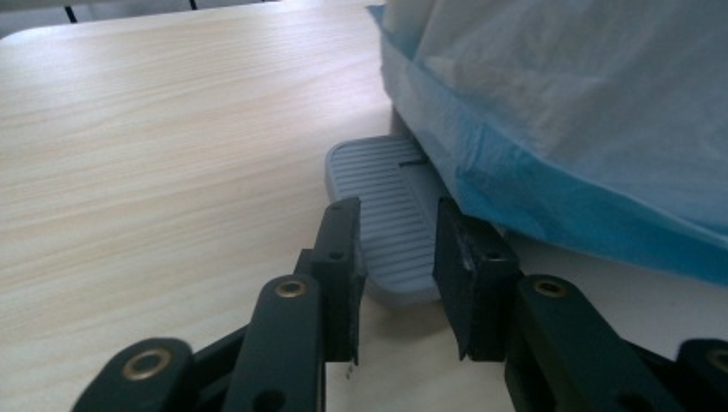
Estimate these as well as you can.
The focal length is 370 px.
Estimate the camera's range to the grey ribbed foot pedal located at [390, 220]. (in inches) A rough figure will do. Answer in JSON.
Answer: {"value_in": 5}
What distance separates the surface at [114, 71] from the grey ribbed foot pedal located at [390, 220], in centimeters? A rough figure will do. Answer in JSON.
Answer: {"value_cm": 20}
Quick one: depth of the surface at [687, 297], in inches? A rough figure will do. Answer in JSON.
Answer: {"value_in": 6}
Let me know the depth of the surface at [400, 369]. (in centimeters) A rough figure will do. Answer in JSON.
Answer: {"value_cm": 13}
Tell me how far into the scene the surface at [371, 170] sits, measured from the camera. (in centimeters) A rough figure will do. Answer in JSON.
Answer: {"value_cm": 16}
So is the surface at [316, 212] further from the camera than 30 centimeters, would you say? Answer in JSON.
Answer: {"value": false}
